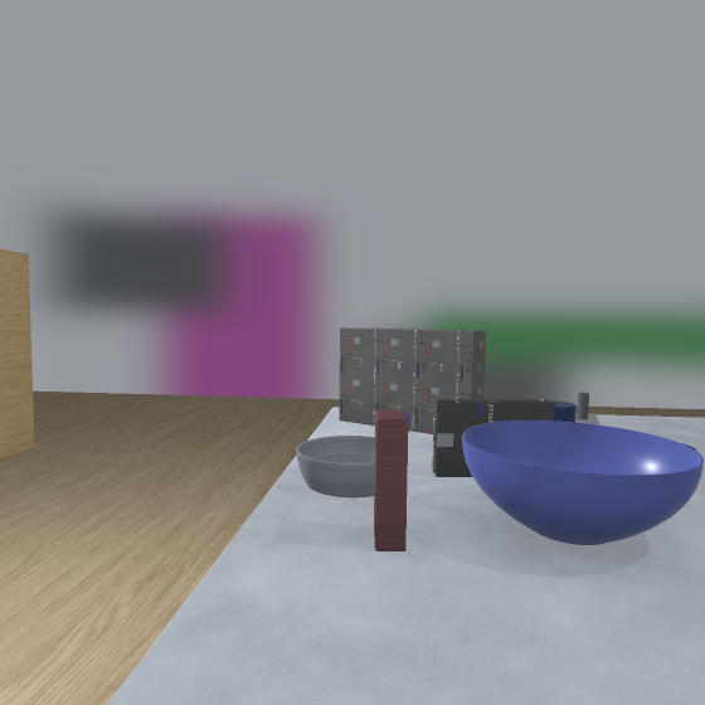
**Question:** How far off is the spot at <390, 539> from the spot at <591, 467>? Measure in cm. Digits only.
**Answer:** 18

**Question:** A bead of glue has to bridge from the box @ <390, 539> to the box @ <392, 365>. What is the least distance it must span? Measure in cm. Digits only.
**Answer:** 27

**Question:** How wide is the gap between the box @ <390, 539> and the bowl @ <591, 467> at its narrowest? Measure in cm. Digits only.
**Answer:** 4

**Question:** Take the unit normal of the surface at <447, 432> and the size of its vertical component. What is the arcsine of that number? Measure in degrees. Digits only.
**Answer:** 0

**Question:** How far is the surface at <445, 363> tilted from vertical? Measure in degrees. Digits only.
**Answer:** 0

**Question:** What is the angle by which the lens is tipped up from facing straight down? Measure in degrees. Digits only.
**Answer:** 86

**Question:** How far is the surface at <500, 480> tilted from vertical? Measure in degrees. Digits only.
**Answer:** 17

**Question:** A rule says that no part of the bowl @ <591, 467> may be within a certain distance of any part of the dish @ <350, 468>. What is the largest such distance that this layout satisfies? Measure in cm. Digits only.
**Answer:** 6

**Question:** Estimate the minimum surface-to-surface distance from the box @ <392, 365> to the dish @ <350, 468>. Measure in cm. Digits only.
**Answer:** 15

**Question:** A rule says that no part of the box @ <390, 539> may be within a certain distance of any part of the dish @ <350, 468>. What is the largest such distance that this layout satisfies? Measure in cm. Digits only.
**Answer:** 5

